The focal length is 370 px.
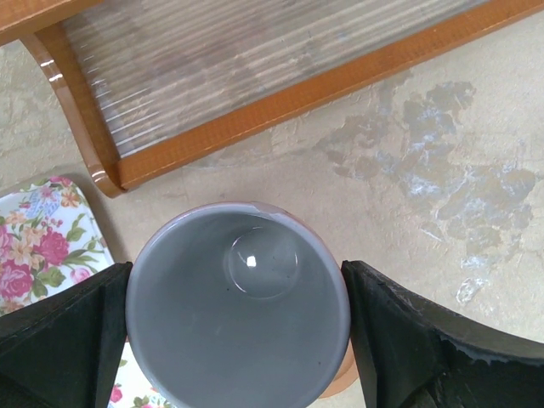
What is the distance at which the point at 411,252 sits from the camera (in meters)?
0.285

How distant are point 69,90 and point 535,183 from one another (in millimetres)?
349

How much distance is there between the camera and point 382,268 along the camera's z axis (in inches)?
11.17

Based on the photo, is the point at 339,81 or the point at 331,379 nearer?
the point at 331,379

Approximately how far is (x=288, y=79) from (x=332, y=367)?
0.225 metres

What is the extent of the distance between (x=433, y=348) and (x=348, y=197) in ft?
0.707

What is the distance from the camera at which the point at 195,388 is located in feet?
0.409

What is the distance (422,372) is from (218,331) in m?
0.091

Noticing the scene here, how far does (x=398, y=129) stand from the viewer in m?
0.287

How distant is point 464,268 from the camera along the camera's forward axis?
0.936 ft

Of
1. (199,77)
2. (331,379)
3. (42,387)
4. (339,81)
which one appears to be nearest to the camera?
(42,387)

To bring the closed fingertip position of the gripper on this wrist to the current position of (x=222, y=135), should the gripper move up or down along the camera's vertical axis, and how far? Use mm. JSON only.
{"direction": "up", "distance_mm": 75}

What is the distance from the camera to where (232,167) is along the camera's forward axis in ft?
0.928

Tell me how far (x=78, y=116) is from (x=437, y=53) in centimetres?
25.7

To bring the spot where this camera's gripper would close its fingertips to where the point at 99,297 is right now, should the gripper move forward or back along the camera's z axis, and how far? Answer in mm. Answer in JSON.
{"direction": "back", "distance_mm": 39}

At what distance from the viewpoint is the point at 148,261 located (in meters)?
0.120

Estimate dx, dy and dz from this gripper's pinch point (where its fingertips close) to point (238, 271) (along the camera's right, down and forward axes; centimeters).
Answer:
(-0.3, 0.6, 2.6)

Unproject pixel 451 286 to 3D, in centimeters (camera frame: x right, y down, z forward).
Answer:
(13.9, 6.3, 28.5)

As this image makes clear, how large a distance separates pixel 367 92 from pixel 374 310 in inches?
8.59

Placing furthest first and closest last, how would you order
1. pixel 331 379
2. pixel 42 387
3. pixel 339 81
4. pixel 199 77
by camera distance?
pixel 199 77 → pixel 339 81 → pixel 331 379 → pixel 42 387

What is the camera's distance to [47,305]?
9.3cm

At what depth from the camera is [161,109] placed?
0.281 meters

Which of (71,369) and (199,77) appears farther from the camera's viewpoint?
(199,77)

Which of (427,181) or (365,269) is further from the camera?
(427,181)

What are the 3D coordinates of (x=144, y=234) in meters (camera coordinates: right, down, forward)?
(-0.099, 0.023, 0.280)

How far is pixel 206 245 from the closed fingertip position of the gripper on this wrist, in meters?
0.018

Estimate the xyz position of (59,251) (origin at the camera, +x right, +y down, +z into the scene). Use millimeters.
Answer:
(-165, 36, 275)
